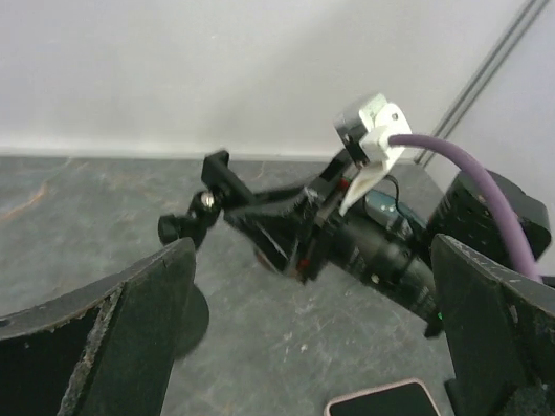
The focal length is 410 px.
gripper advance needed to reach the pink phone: 3 cm.
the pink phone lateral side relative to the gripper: Right.
